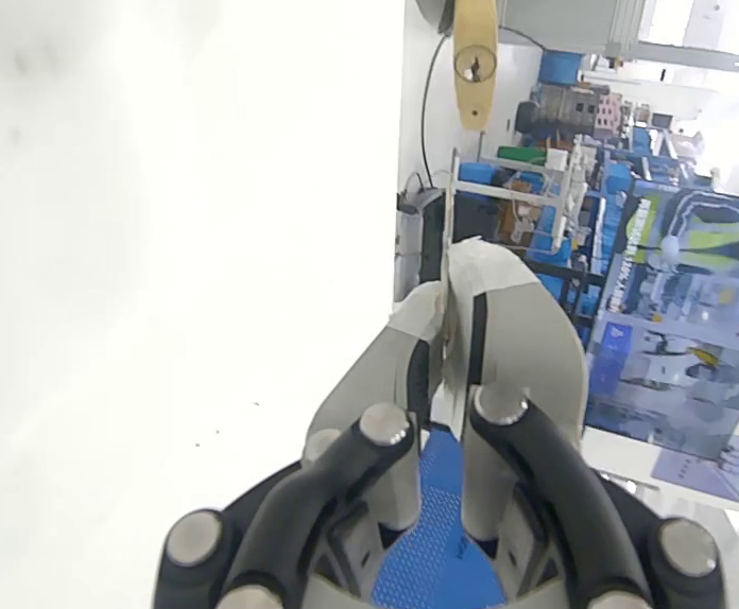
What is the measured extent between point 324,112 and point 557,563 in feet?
1.299

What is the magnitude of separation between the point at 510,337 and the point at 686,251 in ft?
6.998

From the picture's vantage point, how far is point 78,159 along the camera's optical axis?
0.237 meters

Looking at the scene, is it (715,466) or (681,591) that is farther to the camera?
(715,466)

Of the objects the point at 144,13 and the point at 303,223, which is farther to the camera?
the point at 303,223

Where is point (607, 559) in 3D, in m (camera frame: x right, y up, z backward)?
(0.031, -0.033, -0.063)

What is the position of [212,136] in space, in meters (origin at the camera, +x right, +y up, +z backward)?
(-0.091, 0.101, -0.308)

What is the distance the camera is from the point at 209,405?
1.266ft

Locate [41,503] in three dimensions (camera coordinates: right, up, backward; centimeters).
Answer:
(-16.8, -10.3, -27.5)

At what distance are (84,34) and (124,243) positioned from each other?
0.101m

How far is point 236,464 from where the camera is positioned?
1.453 ft

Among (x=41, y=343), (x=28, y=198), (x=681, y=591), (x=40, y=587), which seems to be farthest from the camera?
(x=40, y=587)

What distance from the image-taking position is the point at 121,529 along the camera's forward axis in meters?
0.336

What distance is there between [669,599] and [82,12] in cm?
27.6

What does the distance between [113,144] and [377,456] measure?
232 mm

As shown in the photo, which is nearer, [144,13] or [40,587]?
[144,13]

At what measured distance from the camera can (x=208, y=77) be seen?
0.957ft

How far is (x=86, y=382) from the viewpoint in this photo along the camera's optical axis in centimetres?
28.0

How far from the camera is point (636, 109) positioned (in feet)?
14.035

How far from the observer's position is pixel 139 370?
1.025ft

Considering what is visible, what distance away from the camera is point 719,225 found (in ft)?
5.728

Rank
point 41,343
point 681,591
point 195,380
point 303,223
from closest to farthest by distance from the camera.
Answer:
point 681,591
point 41,343
point 195,380
point 303,223

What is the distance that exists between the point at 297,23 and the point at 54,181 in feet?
0.670
